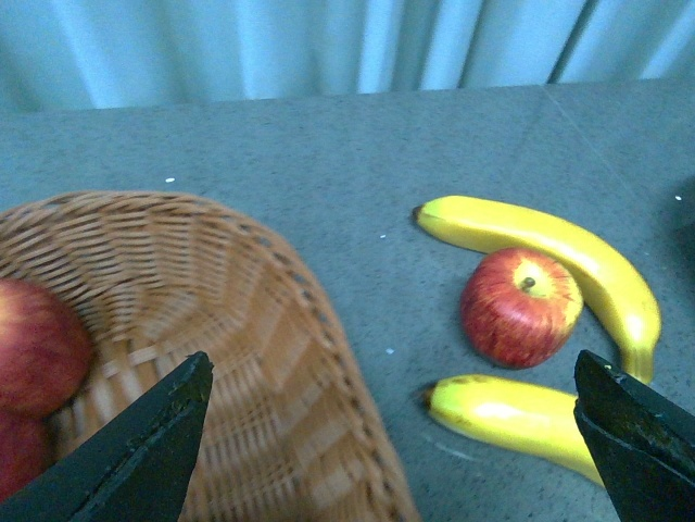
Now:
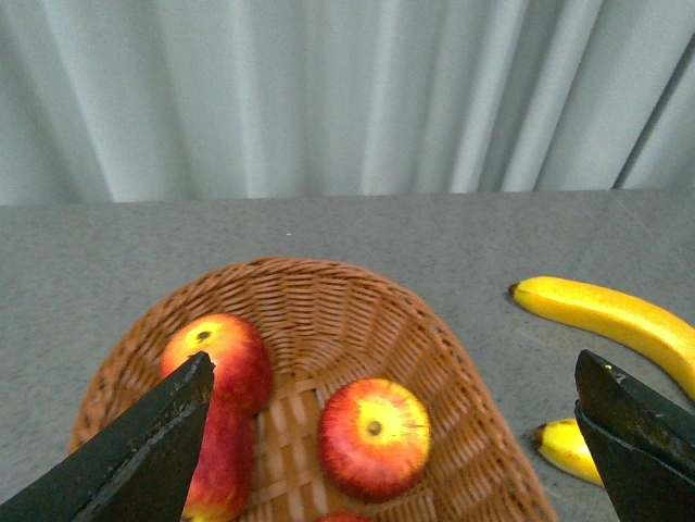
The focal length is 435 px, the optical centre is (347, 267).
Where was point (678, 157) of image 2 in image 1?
[620, 42]
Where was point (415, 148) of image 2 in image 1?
[310, 35]
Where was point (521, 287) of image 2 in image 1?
[427, 210]
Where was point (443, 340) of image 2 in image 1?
[305, 294]
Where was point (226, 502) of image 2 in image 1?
out of view
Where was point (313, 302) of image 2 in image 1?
[151, 248]
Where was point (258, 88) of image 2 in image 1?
out of view
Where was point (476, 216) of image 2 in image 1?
[386, 122]
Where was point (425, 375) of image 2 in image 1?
[286, 337]
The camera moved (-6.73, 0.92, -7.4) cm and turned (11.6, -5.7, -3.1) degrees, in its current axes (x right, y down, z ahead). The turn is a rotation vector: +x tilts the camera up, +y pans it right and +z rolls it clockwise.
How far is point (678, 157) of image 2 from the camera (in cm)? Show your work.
In image 1: (620, 42)
Lens distortion: small
Corrected for the turn = (620, 42) rotated by (-11.6, 5.7, 3.1) degrees = (669, 149)
Parallax in x = 669 − 678 = -9 px, too small to triangulate
Depth ≈ 58.8 cm
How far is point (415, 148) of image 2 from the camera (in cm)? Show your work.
In image 1: (310, 35)
Lens distortion: small
Corrected for the turn = (310, 35) rotated by (-11.6, 5.7, 3.1) degrees = (364, 138)
Parallax in x = 364 − 415 = -51 px
Pixels from centre = 364 − 347 = 17 px
Depth = (focal length × move right − pixels from centre × move ahead) / parallax = (435 × (-6.73) − 17 × (-7.4)) / (-51) = (-2927.55 − (-125.8)) / (-51) = -2801.75 / (-51) = 54.9 cm
